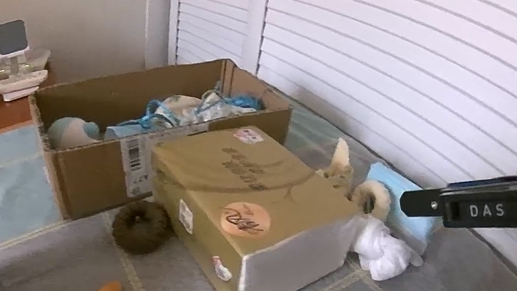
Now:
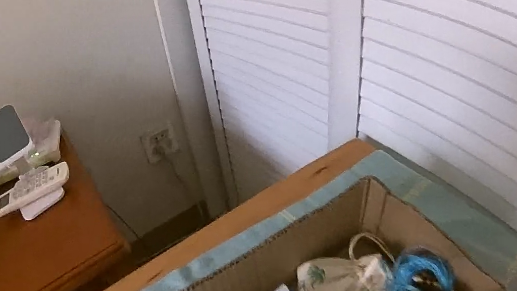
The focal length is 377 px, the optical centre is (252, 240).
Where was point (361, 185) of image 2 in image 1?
[219, 62]
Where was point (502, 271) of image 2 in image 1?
[321, 141]
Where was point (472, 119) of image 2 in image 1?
[323, 55]
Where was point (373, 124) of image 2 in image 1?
[266, 71]
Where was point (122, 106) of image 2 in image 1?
[100, 59]
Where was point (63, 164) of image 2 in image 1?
[44, 71]
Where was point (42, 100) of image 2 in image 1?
[41, 35]
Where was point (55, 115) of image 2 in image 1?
[48, 47]
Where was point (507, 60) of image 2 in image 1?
[344, 9]
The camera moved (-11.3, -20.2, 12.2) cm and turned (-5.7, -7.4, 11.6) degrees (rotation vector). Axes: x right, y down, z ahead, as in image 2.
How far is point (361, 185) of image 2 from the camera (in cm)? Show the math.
In image 1: (219, 62)
Lens distortion: too large to triangulate
Depth ≈ 26.8 cm
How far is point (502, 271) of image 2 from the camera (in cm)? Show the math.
In image 1: (321, 141)
Lens distortion: too large to triangulate
Depth ≈ 27.3 cm
